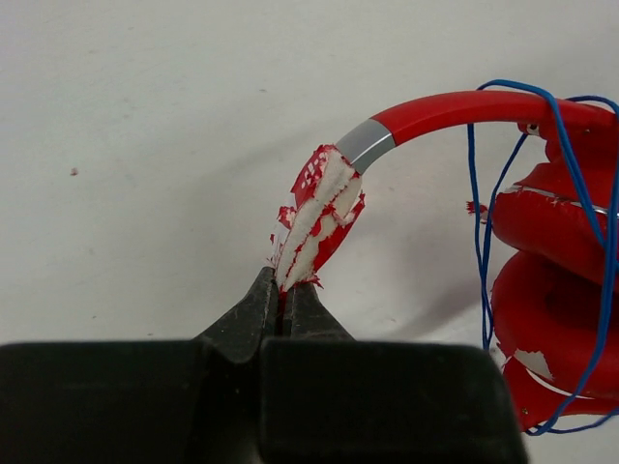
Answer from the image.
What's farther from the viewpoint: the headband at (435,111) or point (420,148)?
Point (420,148) is the farther one.
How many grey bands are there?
There is one grey band.
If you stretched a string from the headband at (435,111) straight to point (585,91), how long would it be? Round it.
The distance is about 27 cm.
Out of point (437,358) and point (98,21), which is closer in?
Point (437,358).
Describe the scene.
A black gripper is at the end of a curved red band with torn, peeling covering, which looks like part of a pair of headphones. Rounded red padded parts and a looping blue cord are on the right. Everything is over a plain pale surface with a few small specks.
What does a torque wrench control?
How tightly a bolt is turned
